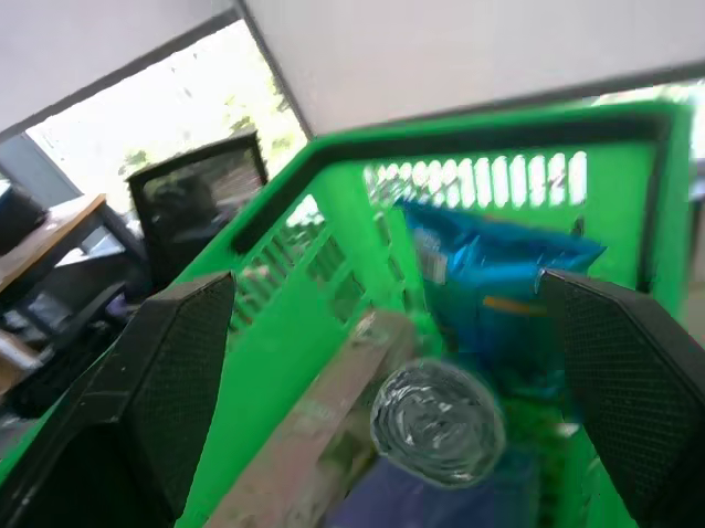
Looking at this photo, would you say point column 467, row 337 is nearer to the camera than point column 356, row 241?

yes

From where the camera stands, is point column 603, row 373 or point column 606, row 77 closer?

Point column 603, row 373, it seems.

depth of point column 635, row 308

About 7.4 centimeters from the camera.

what depth is point column 139, row 333 at

Point column 139, row 333 sits about 7.1 centimeters away.

how far away is point column 603, row 373 from point column 606, row 77

Around 68.0 centimeters.

How far off is point column 191, row 446 from point column 139, row 333?

2.2 centimeters

Are the camera and point column 191, row 446 separated by more than 14 centimeters?

no

